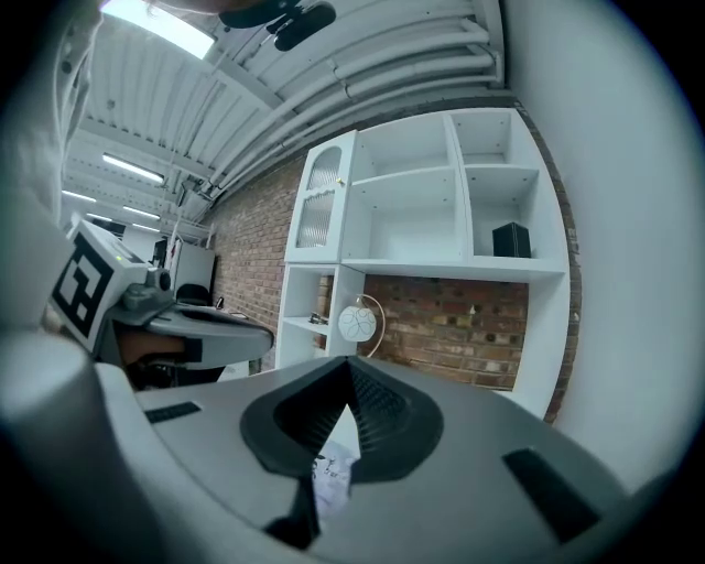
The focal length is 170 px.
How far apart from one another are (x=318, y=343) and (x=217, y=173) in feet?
8.357

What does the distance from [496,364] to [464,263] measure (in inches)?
19.34

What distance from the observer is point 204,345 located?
0.087m

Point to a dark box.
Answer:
[511,240]

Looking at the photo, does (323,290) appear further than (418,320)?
Yes

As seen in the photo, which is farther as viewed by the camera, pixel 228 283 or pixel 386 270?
pixel 228 283

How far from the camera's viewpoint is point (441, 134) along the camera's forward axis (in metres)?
0.537

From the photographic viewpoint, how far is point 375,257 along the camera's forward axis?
76.7 centimetres

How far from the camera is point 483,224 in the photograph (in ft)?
1.772

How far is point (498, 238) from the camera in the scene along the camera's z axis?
40.2 cm

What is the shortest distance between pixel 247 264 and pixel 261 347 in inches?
67.79

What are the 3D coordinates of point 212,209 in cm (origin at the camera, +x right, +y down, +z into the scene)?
(-303.6, -147.5, 290.8)

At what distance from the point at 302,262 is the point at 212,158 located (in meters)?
2.891

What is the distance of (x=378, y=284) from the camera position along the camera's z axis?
0.800m

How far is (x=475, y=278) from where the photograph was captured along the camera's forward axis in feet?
1.699

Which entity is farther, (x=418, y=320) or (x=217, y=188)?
(x=217, y=188)

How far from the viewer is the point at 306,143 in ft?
4.471

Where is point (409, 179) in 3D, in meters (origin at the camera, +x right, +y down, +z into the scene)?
(0.208, -0.341, 0.515)
